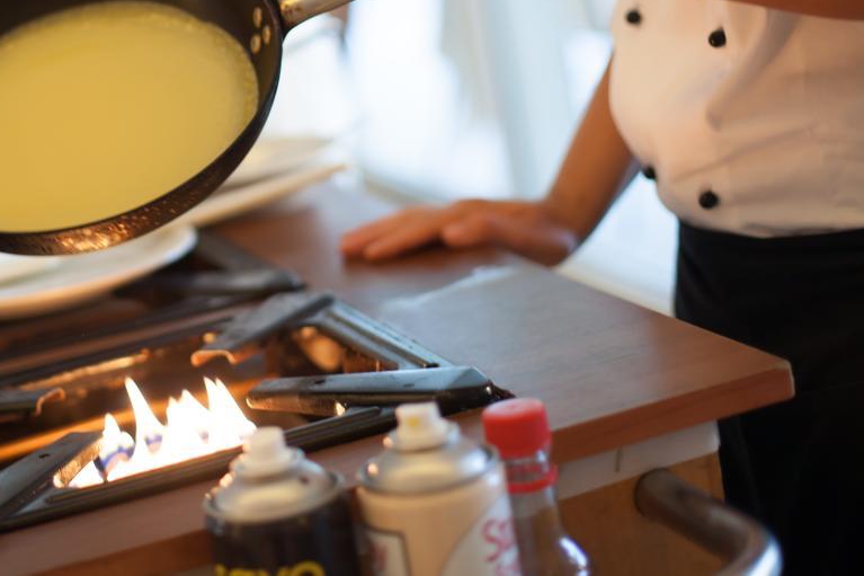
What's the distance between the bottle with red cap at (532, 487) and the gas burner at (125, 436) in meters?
0.27
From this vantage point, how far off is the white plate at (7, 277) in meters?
1.66
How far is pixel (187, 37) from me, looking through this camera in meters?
1.45
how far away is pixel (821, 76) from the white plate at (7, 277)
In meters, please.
0.58
